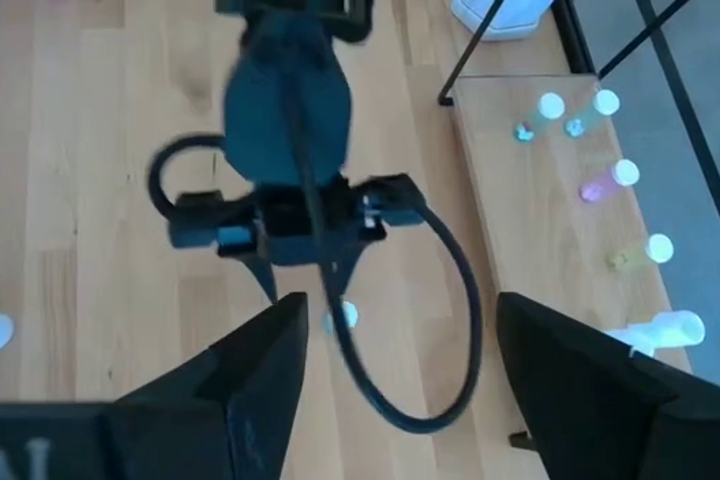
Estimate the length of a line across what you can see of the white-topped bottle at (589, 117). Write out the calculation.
Actual size ~ 6.4 cm
Edges: (570, 136), (614, 94)
Size in the image = sqrt((614 - 570)**2 + (136 - 94)**2) = 61 px
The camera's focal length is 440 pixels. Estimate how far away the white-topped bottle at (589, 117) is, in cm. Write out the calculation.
Distance = focal length * actual size / size in the image = 440 * 6.4 / 61 = 46.2 cm
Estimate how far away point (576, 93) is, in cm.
53.8
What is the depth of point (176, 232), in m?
0.29
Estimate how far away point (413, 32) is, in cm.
58.2
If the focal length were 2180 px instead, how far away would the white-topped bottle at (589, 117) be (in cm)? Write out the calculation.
Distance = focal length * actual size / size in the image = 2180 * 6.4 / 61 = 228.7 cm
